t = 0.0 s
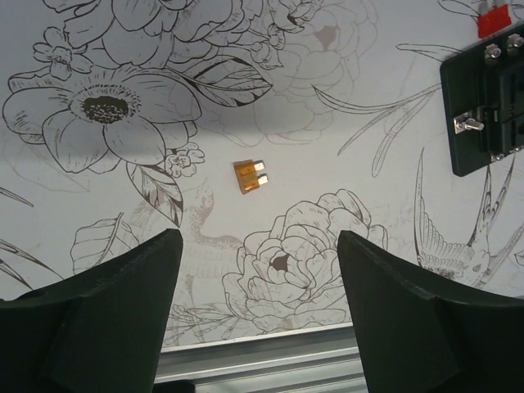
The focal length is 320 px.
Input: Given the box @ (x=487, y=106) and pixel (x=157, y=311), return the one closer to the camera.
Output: pixel (x=157, y=311)
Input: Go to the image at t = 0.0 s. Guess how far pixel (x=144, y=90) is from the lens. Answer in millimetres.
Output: 174
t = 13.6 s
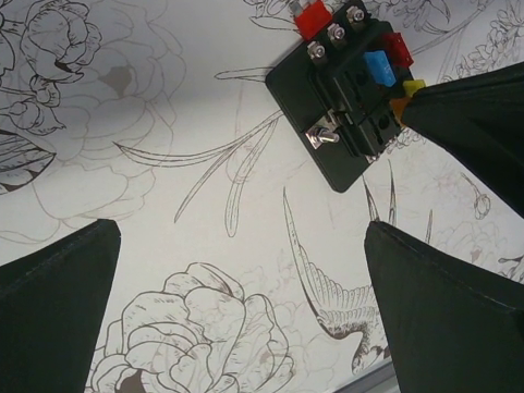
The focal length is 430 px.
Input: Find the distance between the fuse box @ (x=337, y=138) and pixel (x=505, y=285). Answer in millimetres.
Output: 153
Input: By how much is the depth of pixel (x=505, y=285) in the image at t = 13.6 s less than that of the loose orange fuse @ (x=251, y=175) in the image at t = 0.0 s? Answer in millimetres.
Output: 114
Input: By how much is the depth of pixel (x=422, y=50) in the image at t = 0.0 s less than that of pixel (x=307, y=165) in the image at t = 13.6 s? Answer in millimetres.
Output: 46
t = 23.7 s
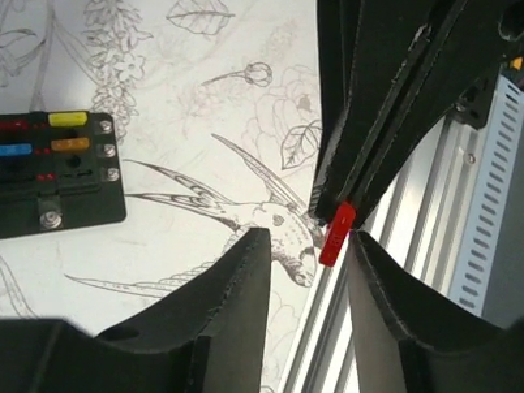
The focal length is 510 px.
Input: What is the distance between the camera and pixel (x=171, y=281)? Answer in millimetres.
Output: 340
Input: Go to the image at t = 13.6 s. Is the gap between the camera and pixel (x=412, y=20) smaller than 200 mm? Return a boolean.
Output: False
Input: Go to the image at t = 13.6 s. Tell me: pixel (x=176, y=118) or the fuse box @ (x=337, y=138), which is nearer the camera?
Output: pixel (x=176, y=118)
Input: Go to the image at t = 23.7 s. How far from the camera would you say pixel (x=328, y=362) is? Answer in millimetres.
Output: 372
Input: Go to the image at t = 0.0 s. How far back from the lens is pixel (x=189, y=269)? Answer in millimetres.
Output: 228
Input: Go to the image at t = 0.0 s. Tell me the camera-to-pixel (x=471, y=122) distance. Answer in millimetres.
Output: 215
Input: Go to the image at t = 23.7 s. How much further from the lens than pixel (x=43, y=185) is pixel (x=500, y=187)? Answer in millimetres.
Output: 147
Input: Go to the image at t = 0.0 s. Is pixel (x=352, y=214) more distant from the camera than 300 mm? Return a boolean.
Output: False
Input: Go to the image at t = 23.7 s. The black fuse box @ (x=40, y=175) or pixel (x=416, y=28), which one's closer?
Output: pixel (x=416, y=28)
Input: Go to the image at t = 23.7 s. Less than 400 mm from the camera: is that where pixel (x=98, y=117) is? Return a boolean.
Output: True
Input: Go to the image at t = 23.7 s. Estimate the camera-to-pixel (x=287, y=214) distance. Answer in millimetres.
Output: 376
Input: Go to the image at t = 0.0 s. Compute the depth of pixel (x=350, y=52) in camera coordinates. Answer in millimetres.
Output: 187
